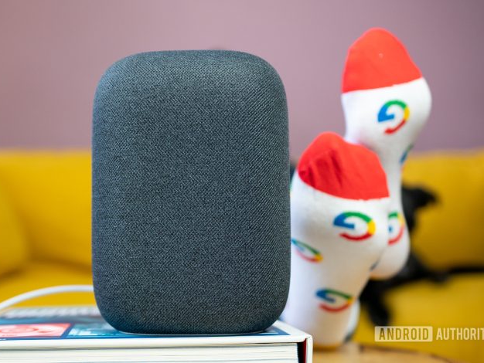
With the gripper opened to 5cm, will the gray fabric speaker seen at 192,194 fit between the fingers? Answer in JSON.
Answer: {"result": false}
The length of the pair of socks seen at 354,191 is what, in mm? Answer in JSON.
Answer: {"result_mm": 236}
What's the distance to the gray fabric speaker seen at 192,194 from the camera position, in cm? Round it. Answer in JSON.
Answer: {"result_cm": 55}
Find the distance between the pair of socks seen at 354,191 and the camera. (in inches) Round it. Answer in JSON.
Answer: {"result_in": 24}
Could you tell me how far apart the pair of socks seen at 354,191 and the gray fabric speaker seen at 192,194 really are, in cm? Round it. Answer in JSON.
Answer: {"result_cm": 13}
